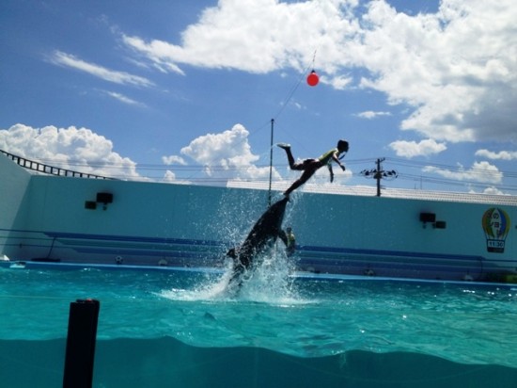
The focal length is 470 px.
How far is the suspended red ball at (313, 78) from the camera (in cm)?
829.7
